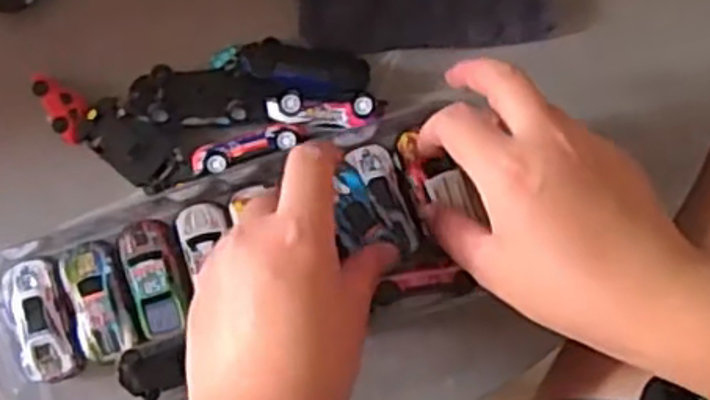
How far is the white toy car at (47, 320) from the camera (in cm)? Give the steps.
Endpoints: (22, 260), (56, 381)
True span ~ 6.6 cm
Apparent span = sqrt((56 - 22)**2 + (381 - 260)**2) = 126 px
Focal length ~ 890 px
Depth = focal length * true span / apparent span = 890 * 6.6 / 126 = 46.6 cm
